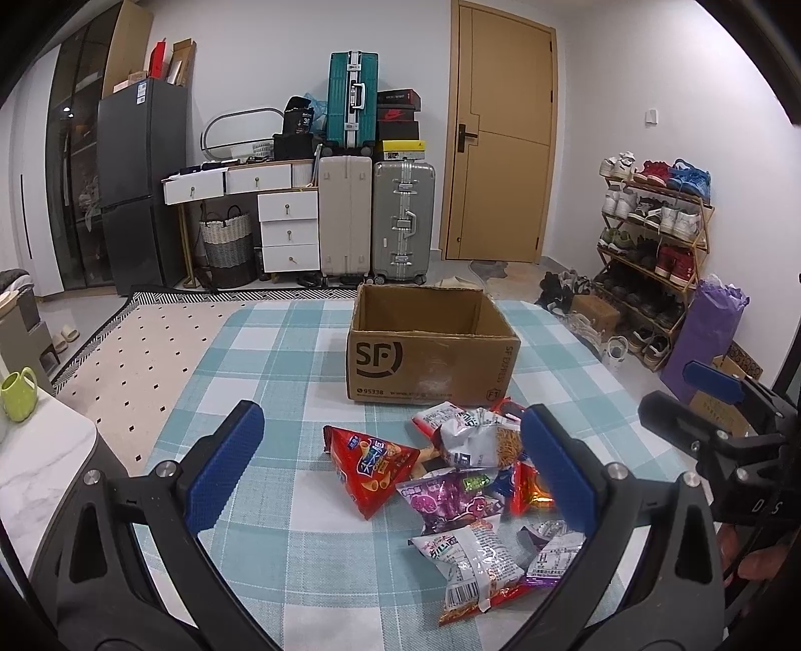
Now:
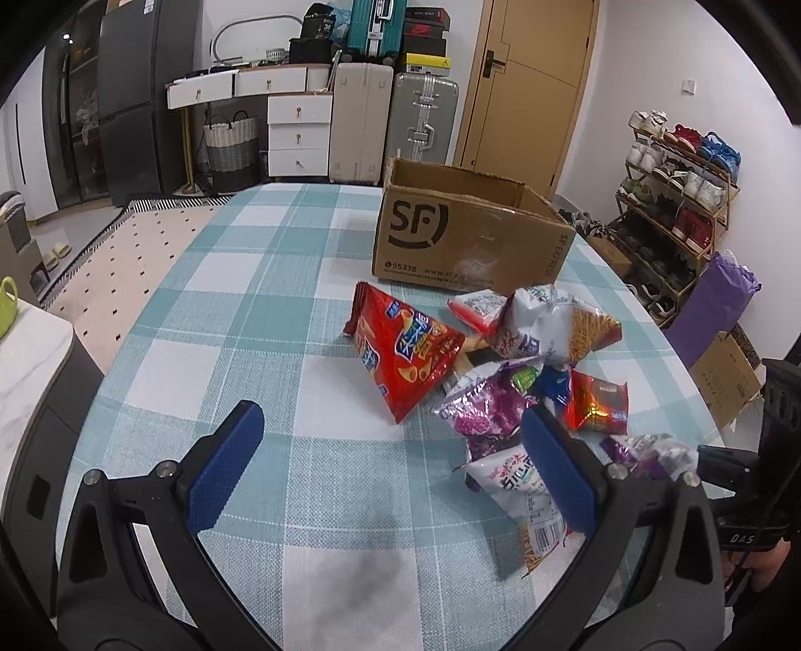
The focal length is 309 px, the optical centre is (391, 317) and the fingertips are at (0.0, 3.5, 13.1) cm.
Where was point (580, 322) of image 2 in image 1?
[504, 438]
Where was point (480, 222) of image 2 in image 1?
[431, 351]
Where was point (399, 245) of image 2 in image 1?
[366, 375]
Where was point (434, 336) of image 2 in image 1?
[389, 456]
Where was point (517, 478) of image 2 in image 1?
[439, 551]
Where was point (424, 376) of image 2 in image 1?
[385, 485]
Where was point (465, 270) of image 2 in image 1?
[425, 389]
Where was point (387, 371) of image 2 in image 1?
[354, 485]
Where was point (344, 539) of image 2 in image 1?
[328, 600]
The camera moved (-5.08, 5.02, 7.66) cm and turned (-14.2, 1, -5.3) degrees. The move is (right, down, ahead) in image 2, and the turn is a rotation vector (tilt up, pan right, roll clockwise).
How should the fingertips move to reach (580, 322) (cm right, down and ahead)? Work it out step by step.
In image 1: (504, 438)
Lens distortion: too large to triangulate
Depth by eye: about 19.2 cm
Right of the camera: about 13.6 cm
Down from the camera: about 0.4 cm
Offset = (right, down, depth) - fingertips = (13.6, 0.4, 19.2) - (0.0, 3.5, 13.1) = (13.6, -3.1, 6.1) cm
Between the fingers? no
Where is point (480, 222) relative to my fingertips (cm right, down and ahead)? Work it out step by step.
In image 1: (431, 351)
Lens distortion: too large to triangulate
Depth by eye: about 29.7 cm
Right of the camera: about 9.1 cm
Down from the camera: about -9.7 cm
Offset = (right, down, depth) - fingertips = (9.1, -9.7, 29.7) - (0.0, 3.5, 13.1) = (9.1, -13.2, 16.6) cm
Between the fingers? no
